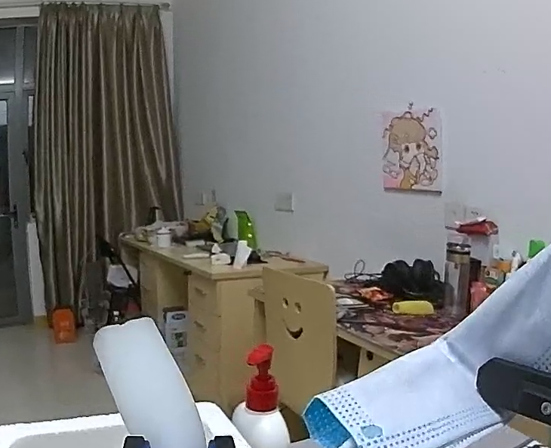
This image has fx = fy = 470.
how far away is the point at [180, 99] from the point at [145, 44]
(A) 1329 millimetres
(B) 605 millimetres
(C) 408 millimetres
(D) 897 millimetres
B
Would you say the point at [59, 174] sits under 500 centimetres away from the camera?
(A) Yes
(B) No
A
